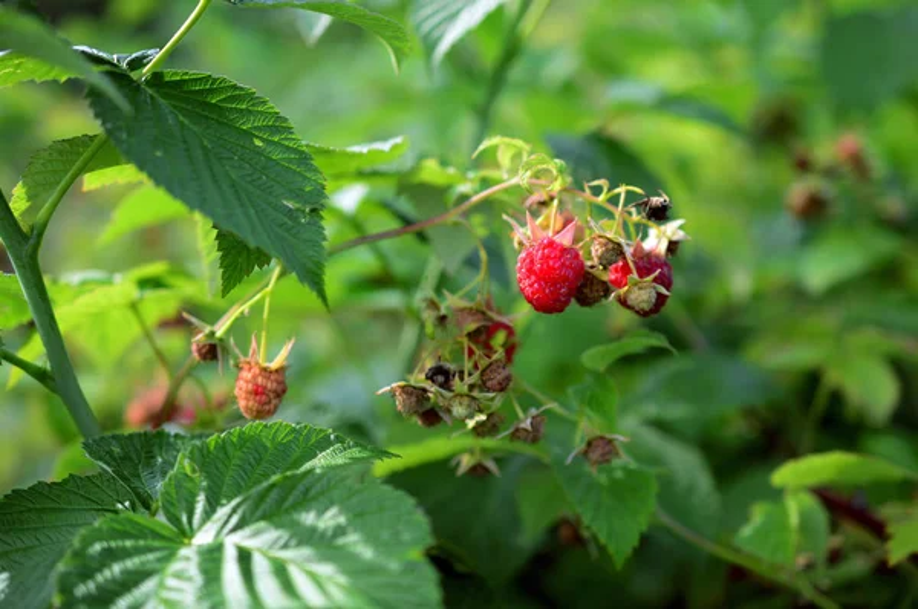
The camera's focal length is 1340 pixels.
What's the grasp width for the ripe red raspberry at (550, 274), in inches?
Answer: 0.6
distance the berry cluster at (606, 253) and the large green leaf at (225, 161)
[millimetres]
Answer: 92
